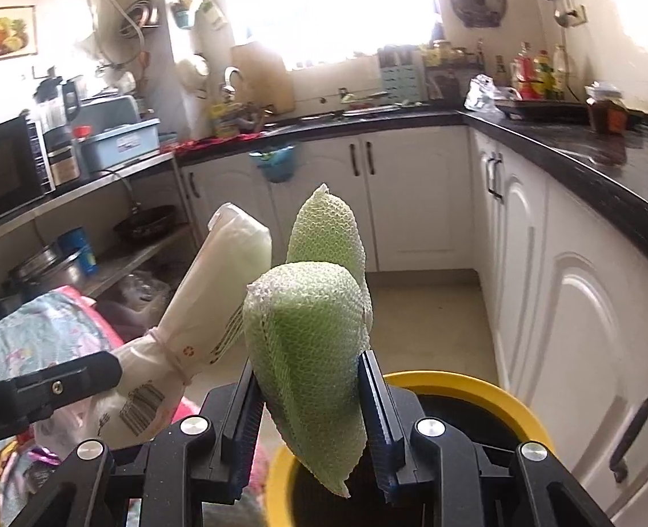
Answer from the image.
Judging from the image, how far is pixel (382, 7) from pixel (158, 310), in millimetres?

1861

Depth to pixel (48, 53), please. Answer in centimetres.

103.0

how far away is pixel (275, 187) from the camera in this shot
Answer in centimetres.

144.5

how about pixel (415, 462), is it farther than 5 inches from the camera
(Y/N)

N

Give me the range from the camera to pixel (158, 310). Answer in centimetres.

129.3

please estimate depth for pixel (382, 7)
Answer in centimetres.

150.5

